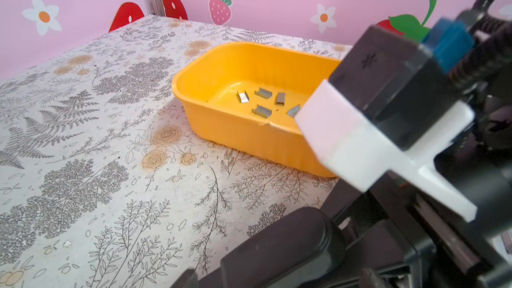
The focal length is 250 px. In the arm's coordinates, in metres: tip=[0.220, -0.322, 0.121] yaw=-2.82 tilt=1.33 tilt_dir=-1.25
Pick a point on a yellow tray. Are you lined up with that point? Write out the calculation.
Yellow tray: pixel (229, 127)
Spot straight below the gripper: below the picture
Offset right in the picture ≈ -0.055 m
Offset up in the picture ≈ 0.177 m
Picture right, in the arm's axes = (cos(yaw), sin(yaw)) = (cos(-2.82), sin(-2.82)) = (-0.949, -0.316)
Picture up, in the arm's axes = (-sin(yaw), cos(yaw)) = (0.316, -0.949)
Move = offset right × picture right + offset up × picture up = -0.055 × (-0.949, -0.316) + 0.177 × (0.316, -0.949) = (0.108, -0.151) m
Goal = tip + move = (0.220, -0.322) + (0.108, -0.151) = (0.328, -0.473) m
Distance to move = √(0.108² + (-0.151)²) = 0.186 m
Lined up (within 0.02 m)? 0.186 ≥ 0.02, so no
